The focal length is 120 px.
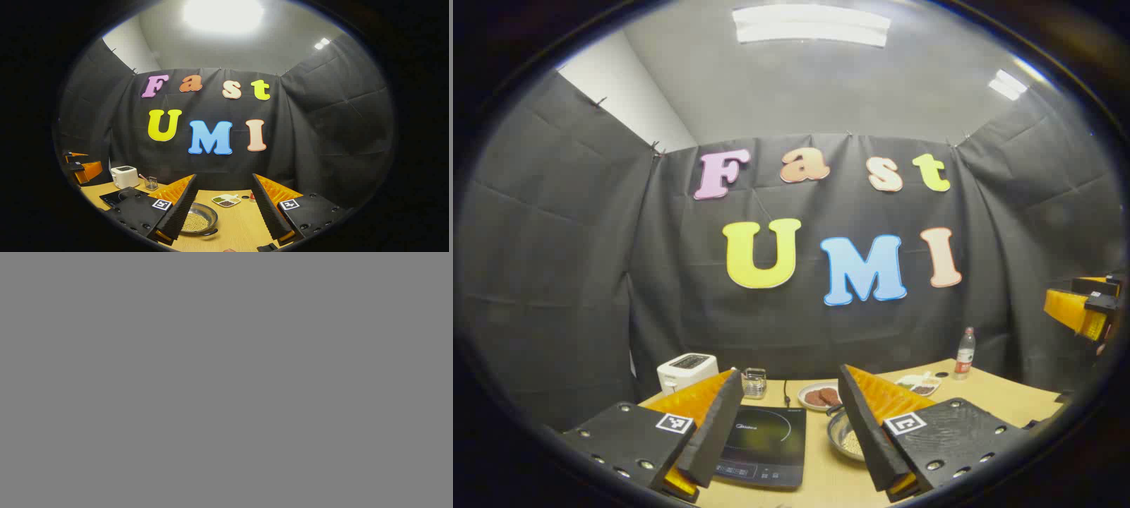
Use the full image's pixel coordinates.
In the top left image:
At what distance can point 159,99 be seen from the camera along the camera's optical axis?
939mm

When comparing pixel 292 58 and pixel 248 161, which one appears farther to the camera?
pixel 292 58

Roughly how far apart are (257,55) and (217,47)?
0.82m

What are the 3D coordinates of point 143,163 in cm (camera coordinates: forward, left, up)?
(79.3, 75.3, -36.1)

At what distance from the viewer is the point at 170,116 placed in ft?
2.98

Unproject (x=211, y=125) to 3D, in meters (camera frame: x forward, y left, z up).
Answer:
(0.915, 0.107, 0.034)

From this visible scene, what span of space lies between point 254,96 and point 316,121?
2.017ft

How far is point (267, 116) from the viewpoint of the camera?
963 millimetres

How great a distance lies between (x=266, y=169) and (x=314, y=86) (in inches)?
33.70

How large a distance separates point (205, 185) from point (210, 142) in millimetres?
408

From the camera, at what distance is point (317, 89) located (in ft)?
1.81

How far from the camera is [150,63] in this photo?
1685 mm

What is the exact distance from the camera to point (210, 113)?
3.082 ft

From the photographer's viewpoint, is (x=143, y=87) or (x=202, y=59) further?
(x=202, y=59)

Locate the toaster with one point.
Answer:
(124, 177)

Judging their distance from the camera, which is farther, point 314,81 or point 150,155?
point 150,155

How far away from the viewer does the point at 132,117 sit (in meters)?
0.85

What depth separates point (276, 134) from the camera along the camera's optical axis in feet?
2.97
